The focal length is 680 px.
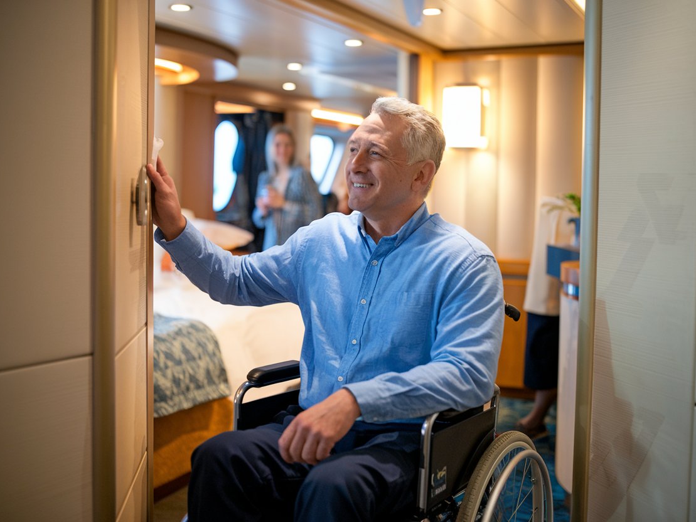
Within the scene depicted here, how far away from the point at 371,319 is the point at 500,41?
2947 millimetres

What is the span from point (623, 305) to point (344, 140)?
342 inches

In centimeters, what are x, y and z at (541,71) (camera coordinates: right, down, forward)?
(118, -116, 417)

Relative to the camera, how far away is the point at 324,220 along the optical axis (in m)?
1.91

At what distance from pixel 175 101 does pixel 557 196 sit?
370 centimetres

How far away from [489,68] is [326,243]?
9.26ft

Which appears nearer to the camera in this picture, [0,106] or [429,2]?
[0,106]

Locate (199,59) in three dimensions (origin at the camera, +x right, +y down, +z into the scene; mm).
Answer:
(-1053, -1430, 4844)

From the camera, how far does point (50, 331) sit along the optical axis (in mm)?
1190

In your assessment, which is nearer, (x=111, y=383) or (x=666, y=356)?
(x=111, y=383)

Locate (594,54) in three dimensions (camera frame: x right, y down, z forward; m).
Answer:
(0.63, -0.52, 1.73)

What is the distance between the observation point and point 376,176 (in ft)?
5.90

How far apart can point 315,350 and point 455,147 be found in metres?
2.76

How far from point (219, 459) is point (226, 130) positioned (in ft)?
21.8

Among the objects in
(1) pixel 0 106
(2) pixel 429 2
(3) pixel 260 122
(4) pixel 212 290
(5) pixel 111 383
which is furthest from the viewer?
(3) pixel 260 122

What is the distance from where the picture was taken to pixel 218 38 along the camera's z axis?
15.6 feet

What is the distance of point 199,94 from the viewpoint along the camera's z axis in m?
7.05

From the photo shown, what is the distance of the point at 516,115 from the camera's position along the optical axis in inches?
167

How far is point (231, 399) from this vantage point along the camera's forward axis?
2989 mm

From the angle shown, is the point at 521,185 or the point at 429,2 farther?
the point at 521,185

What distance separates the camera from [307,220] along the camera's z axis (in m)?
5.21

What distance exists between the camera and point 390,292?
1.70 m

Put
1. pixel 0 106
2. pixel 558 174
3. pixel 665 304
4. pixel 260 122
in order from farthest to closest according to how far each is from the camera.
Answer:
pixel 260 122
pixel 558 174
pixel 665 304
pixel 0 106
